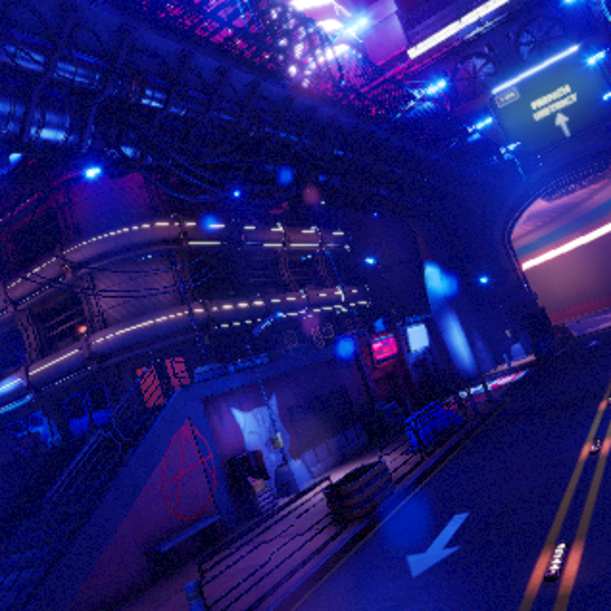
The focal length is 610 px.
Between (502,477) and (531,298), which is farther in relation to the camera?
(531,298)

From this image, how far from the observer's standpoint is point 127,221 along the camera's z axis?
30.1 metres

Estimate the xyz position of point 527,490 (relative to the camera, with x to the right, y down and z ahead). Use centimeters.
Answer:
(470, 385, 1338)

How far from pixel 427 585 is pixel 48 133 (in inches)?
462

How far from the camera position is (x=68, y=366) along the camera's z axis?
1196 inches

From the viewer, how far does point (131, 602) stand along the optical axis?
15567 millimetres

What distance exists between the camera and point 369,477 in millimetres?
15958

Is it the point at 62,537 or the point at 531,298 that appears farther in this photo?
the point at 531,298

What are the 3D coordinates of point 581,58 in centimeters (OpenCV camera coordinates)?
(1869, -1683, 4006)

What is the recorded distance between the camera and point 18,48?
1100cm

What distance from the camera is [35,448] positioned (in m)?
23.7

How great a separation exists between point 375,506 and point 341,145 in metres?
14.0

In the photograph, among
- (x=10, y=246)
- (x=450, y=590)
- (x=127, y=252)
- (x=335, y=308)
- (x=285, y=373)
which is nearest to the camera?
(x=450, y=590)

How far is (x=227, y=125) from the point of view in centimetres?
1616

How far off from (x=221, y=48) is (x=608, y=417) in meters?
14.7

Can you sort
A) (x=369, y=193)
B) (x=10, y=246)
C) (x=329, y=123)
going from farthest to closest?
(x=10, y=246) → (x=369, y=193) → (x=329, y=123)

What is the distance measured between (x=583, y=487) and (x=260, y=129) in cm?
1309

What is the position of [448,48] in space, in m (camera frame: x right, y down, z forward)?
(11.16, -20.09, 46.07)

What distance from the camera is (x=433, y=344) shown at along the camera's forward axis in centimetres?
4020

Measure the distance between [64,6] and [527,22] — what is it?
41.9m

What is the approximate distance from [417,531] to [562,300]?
2739 inches

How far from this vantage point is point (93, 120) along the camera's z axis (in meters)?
14.0

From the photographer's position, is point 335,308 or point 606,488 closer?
point 606,488
